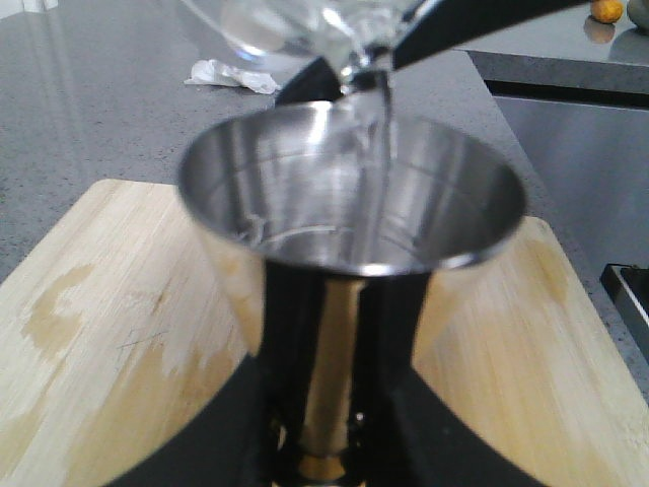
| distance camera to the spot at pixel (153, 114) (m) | 0.441 |
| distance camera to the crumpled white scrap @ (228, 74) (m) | 0.492 |
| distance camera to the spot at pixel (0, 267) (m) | 0.262 |
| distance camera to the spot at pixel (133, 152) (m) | 0.378 |
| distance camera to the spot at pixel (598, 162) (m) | 0.754 |
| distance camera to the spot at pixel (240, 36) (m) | 0.085 |
